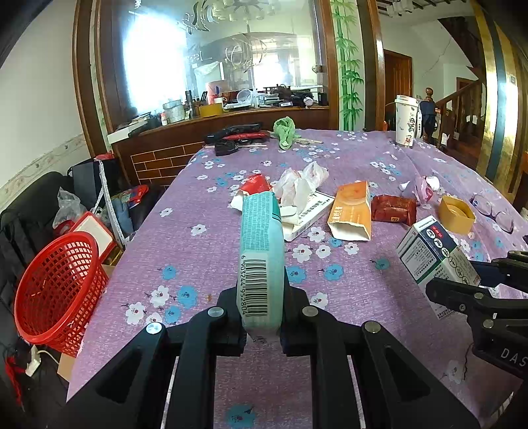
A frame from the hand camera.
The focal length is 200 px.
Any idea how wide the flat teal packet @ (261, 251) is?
I'd put it at 2.1 centimeters.
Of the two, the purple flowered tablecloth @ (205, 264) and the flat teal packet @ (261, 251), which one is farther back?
The purple flowered tablecloth lies farther out.
